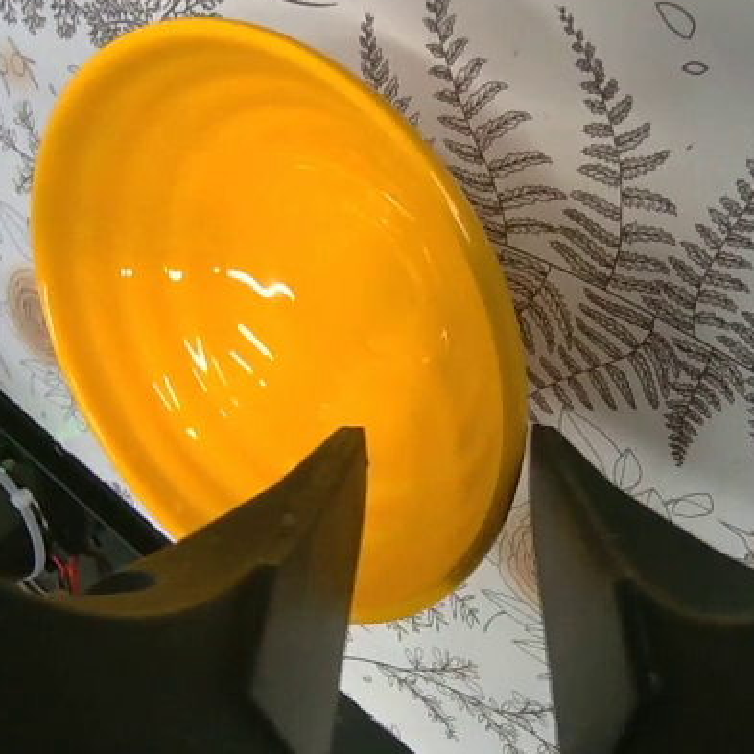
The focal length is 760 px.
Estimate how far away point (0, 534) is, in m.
0.304
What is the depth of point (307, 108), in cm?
14.6
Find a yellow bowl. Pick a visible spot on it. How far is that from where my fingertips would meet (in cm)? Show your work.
Where the fingertips would meet: at (446, 445), depth ≈ 14.9 cm
Yellow bowl: at (267, 263), depth ≈ 18.1 cm
Ahead = object depth - fingertip depth = 18.1 - 14.9 = 3.2 cm
Right of the fingertips ≈ -4.3 cm
Down from the fingertips ≈ -3.9 cm
Straight-line distance = sqrt(ahead^2 + right^2 + down^2) = sqrt(3.2^2 + (-4.3)^2 + (-3.9)^2) = 6.6 cm
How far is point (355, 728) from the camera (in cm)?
26.9
